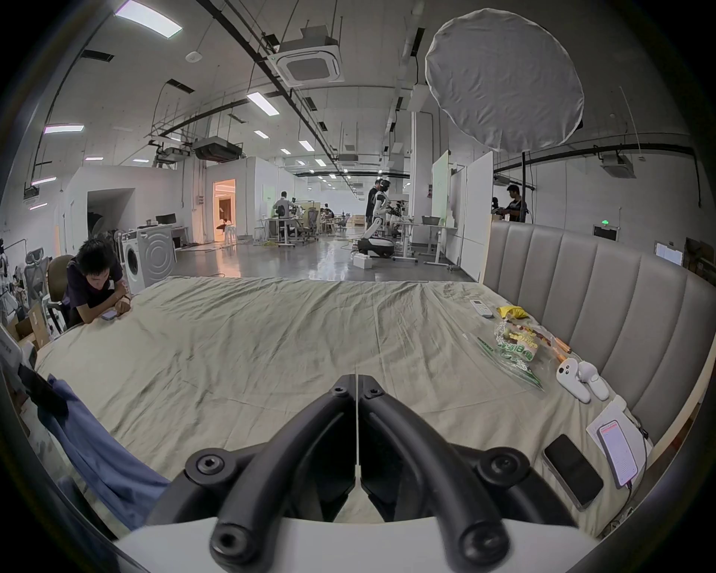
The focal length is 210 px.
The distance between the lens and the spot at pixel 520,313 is 62.4 cm.
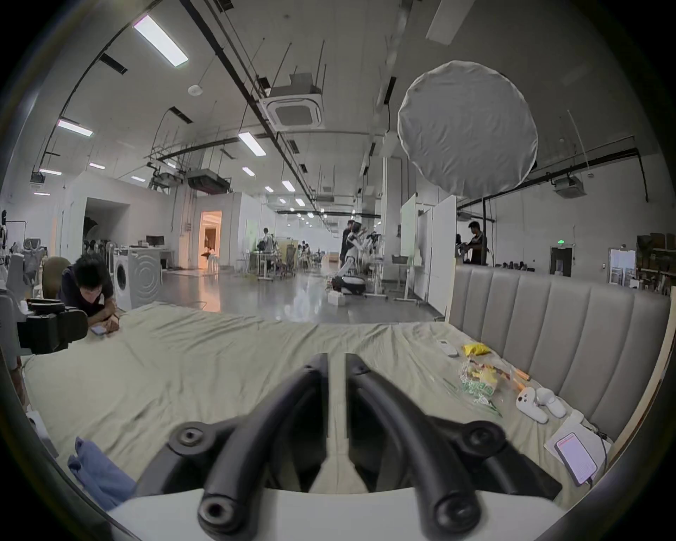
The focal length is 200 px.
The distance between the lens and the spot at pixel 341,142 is 606.4 cm.
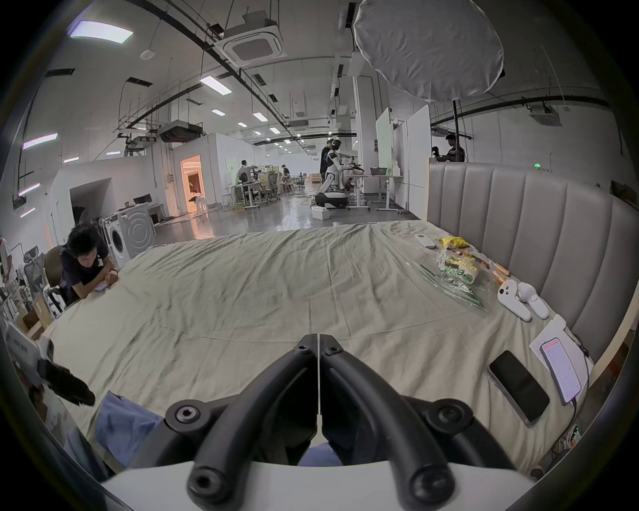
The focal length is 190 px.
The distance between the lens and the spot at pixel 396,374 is 24.9 cm.
